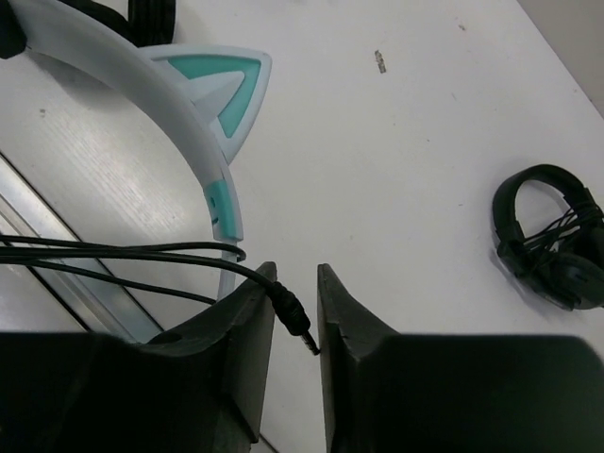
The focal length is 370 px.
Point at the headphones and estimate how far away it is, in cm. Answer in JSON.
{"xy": [567, 274], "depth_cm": 42.4}
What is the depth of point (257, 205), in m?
0.370
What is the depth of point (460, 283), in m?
0.439
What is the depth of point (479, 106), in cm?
50.9
